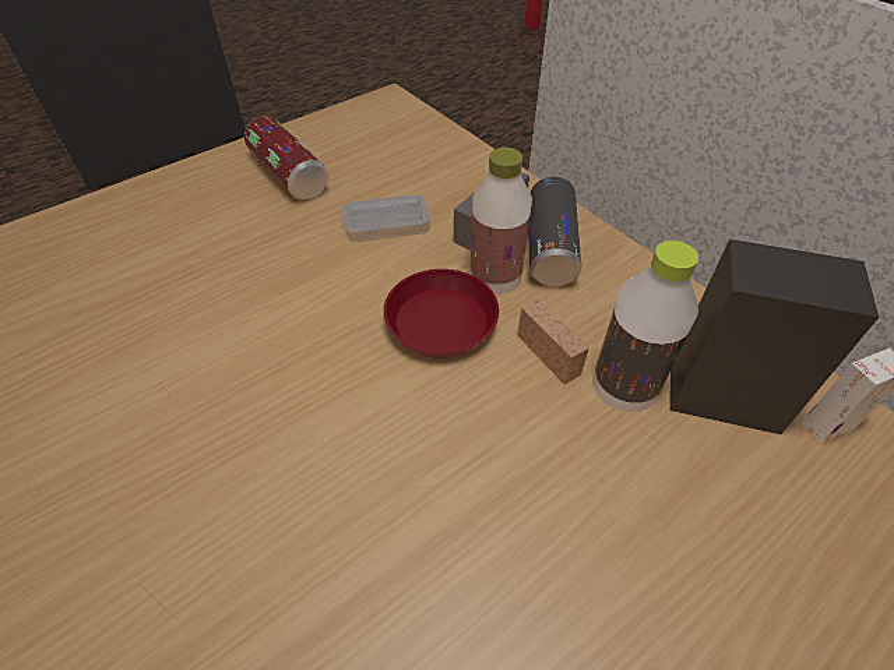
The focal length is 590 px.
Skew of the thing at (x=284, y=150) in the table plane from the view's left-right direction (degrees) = 54
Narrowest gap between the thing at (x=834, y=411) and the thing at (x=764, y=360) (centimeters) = 1.8
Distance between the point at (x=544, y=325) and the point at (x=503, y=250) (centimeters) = 9.0
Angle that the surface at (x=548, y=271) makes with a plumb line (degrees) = 0
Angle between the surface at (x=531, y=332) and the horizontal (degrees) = 90
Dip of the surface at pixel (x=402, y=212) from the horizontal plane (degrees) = 0
